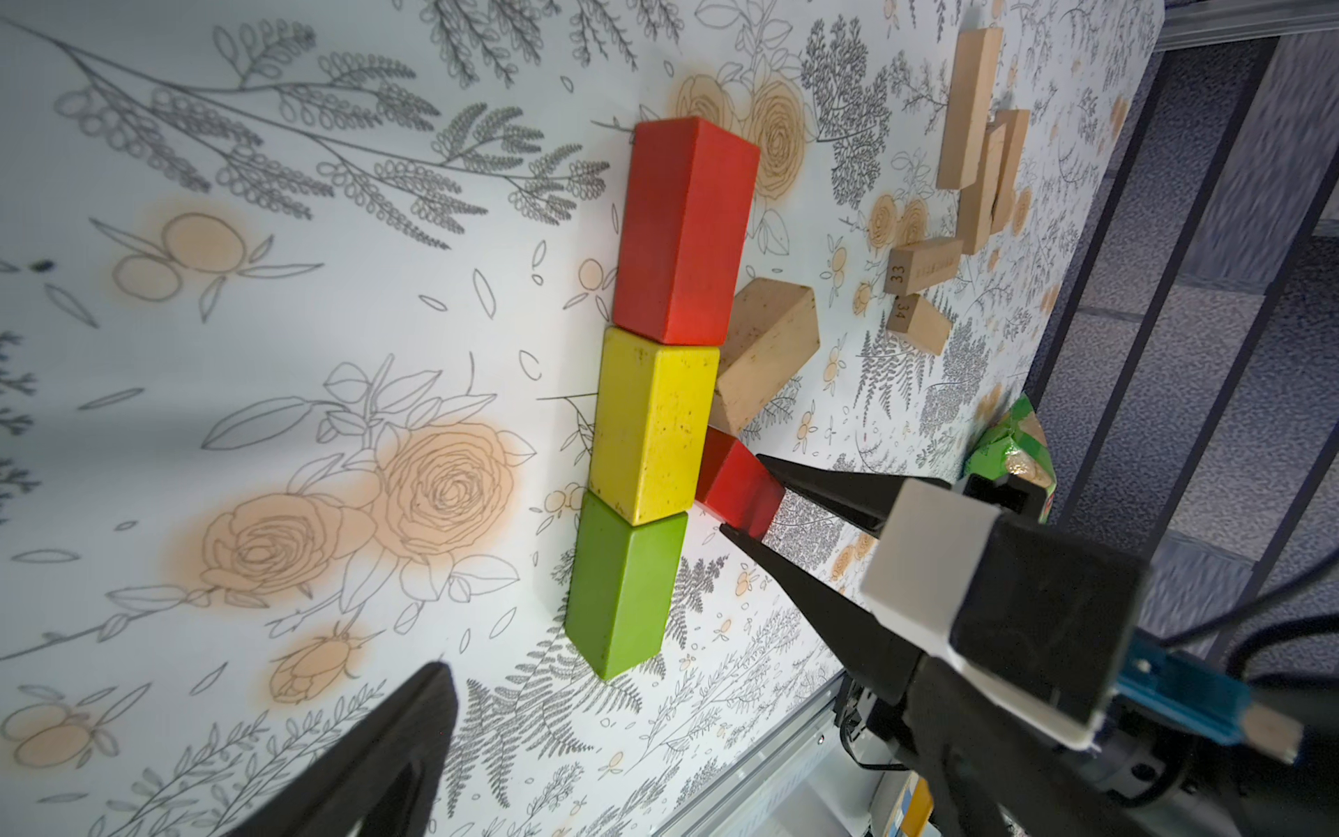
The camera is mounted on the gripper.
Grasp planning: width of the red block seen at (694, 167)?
1.6 in
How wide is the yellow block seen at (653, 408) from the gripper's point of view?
1.5 in
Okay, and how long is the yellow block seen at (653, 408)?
2.3 in
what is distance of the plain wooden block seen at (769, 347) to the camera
7.2 in
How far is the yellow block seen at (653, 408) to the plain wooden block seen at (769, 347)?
2.3 in
